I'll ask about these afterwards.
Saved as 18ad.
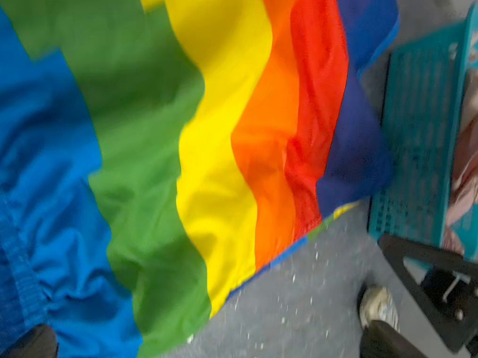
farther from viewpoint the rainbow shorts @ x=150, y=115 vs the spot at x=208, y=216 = The spot at x=208, y=216
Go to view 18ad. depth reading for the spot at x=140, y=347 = 22 cm
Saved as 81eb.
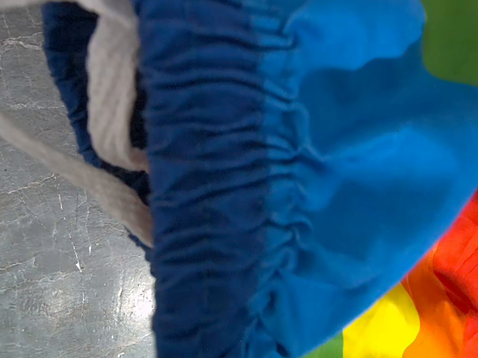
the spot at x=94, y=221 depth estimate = 19 cm
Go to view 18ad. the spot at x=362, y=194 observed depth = 43 cm
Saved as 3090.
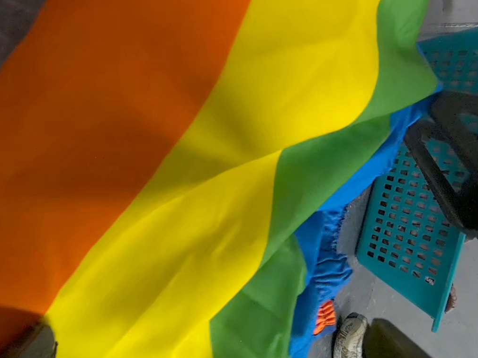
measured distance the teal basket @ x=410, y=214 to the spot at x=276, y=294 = 31 cm
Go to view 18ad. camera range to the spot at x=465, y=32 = 41 cm
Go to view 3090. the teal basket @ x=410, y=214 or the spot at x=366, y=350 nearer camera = The spot at x=366, y=350
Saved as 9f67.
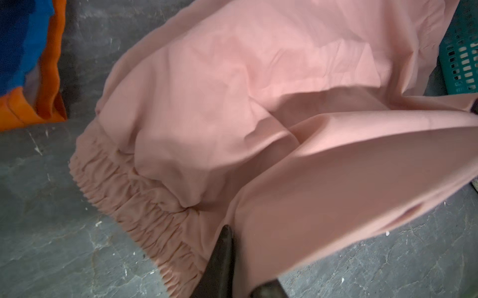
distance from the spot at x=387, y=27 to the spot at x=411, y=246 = 30 cm
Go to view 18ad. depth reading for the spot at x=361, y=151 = 40 cm
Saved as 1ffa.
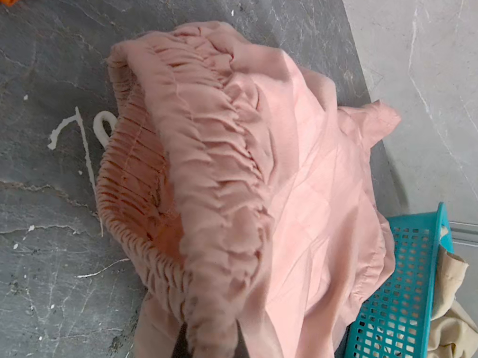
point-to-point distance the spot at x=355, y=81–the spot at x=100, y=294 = 45 cm
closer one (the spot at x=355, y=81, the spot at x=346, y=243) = The spot at x=346, y=243
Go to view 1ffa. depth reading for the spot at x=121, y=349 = 19 cm
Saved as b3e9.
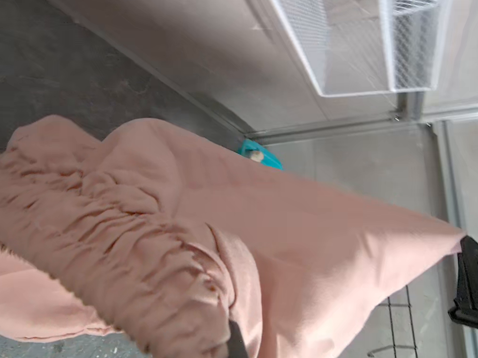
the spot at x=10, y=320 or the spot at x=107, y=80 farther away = The spot at x=107, y=80
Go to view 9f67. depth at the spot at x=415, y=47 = 21 cm
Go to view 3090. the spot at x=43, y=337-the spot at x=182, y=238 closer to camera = The spot at x=43, y=337
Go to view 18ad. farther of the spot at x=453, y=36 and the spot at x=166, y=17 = The spot at x=453, y=36
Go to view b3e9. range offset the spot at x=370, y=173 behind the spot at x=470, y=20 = 36 cm
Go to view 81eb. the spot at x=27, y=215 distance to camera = 18 cm
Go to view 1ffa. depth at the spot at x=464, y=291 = 75 cm
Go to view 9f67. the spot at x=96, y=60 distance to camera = 14 cm
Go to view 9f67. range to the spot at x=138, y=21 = 16 cm
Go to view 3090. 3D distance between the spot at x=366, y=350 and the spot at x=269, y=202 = 6 cm
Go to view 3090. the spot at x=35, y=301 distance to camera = 8 cm
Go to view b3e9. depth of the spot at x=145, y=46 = 51 cm
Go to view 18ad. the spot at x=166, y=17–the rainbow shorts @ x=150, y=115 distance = 5 cm
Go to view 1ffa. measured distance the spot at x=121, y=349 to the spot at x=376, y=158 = 53 cm
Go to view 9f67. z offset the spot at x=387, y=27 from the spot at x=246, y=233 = 12 cm
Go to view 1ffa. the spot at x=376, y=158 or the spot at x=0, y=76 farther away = The spot at x=376, y=158
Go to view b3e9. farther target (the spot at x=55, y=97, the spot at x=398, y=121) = The spot at x=398, y=121
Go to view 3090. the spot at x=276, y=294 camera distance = 16 cm
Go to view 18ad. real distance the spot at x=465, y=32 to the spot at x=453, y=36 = 2 cm
